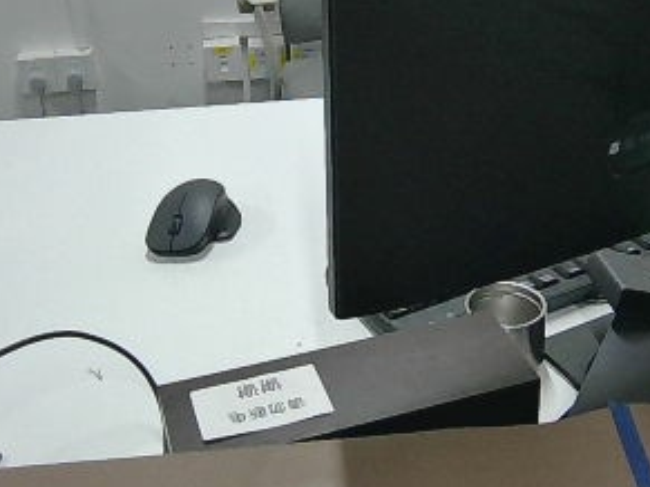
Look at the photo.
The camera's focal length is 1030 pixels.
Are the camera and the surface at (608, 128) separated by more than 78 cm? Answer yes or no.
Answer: no
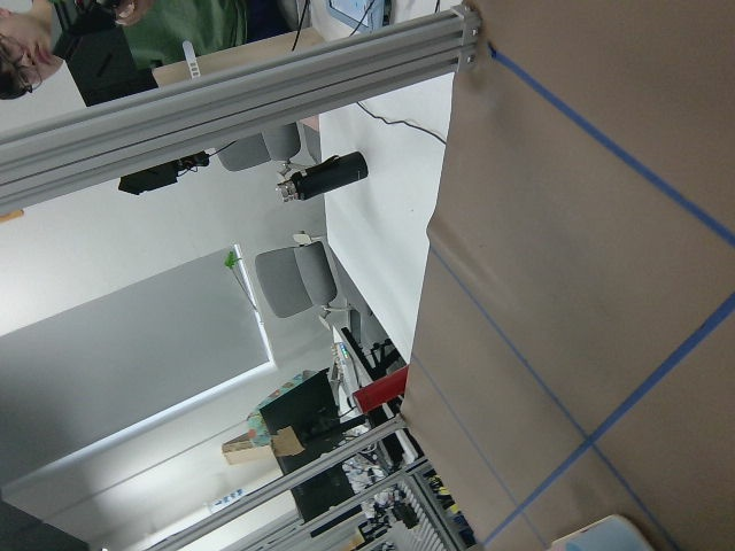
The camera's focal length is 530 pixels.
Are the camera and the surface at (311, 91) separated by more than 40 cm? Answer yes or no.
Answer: yes
